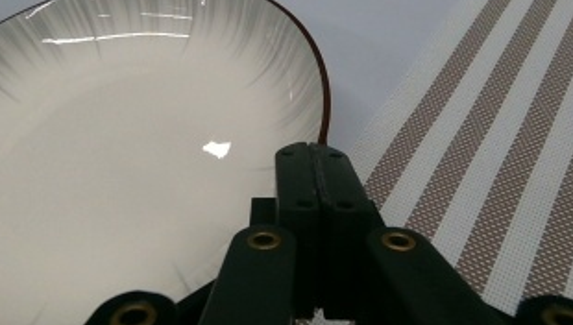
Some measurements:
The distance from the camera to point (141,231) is 16.0 cm.
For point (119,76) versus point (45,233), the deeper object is point (119,76).
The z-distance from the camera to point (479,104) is 19.8 cm.
